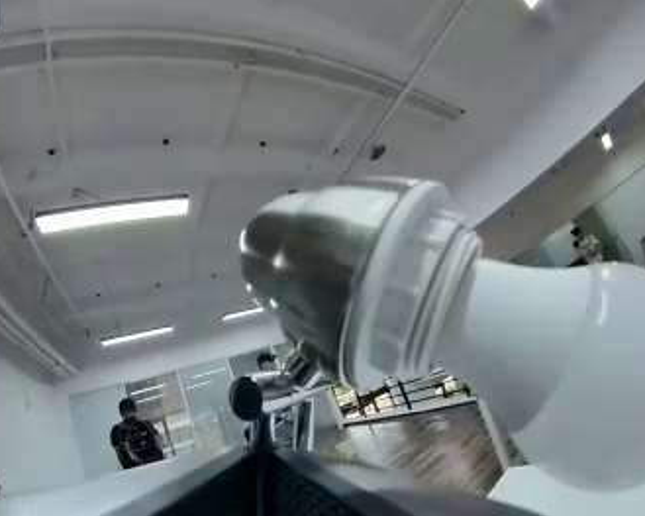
- Given pixel (257, 154) and pixel (232, 210), return the one closer to the camera.
(A) pixel (257, 154) (B) pixel (232, 210)
- (A) pixel (257, 154)
- Pixel (87, 383) and pixel (300, 46): which one is nearer to the camera?
(A) pixel (87, 383) (B) pixel (300, 46)
- (B) pixel (300, 46)
- pixel (106, 154) vs pixel (177, 34), which is further away
(A) pixel (177, 34) (B) pixel (106, 154)
- (B) pixel (106, 154)
- Please tell me the depth of pixel (438, 434) as seen from the camera.
(A) 3.22 meters (B) 1.72 meters
- (A) 3.22 meters
